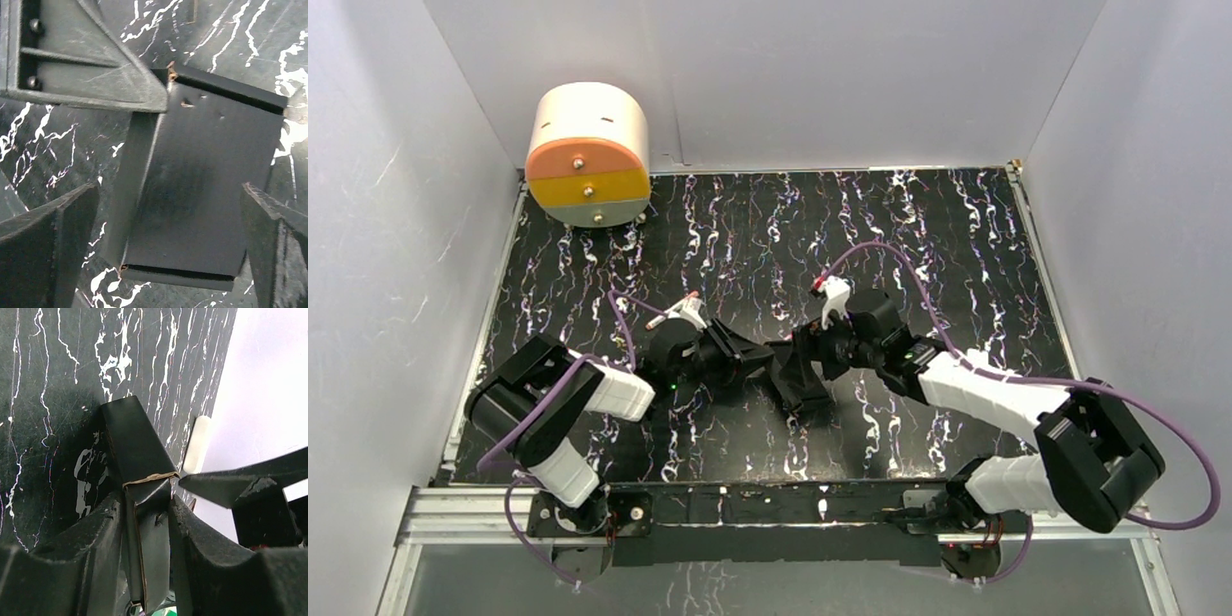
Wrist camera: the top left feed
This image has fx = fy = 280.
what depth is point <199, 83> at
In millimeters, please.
160 mm
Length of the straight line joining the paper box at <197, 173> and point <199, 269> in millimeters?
67 mm
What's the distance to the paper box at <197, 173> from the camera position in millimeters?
172 mm
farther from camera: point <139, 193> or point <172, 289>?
Point <172, 289>
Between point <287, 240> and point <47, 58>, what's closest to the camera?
Point <287, 240>
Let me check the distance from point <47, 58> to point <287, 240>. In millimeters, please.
143 mm
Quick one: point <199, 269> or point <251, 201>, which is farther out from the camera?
Point <199, 269>
